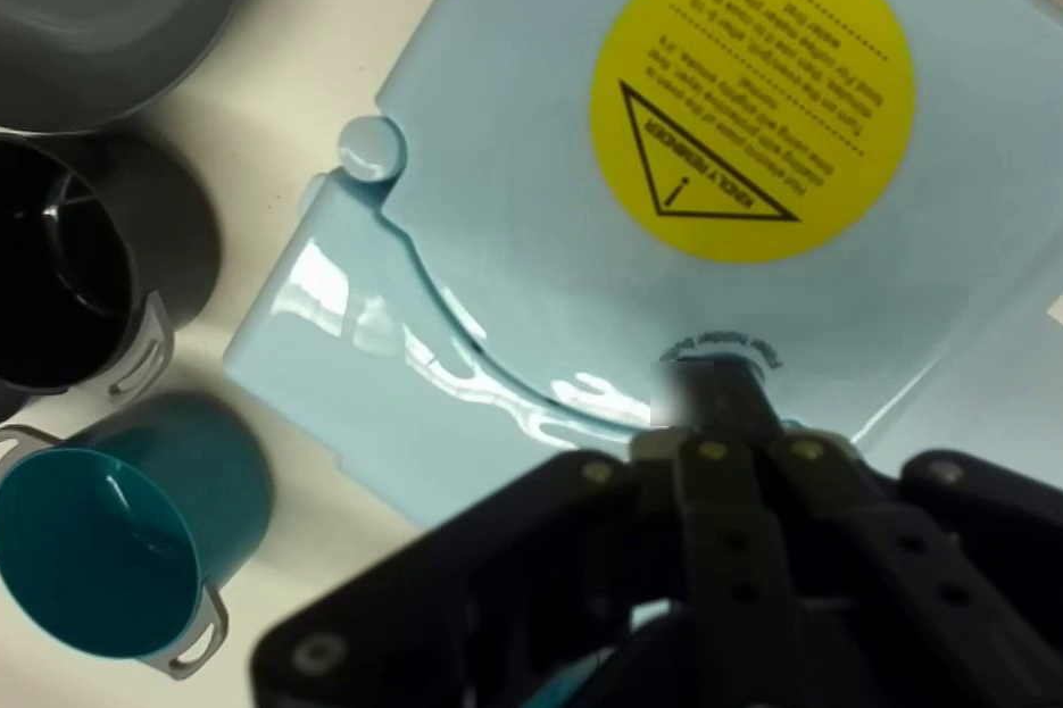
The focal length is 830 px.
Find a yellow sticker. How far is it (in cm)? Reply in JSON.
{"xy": [754, 99], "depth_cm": 17.2}
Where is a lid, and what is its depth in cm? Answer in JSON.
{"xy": [529, 178], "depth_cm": 18.4}
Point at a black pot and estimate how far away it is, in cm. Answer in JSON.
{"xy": [15, 258], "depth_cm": 41.7}
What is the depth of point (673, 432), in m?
0.148
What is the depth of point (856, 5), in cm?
16.5
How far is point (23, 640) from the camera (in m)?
0.532
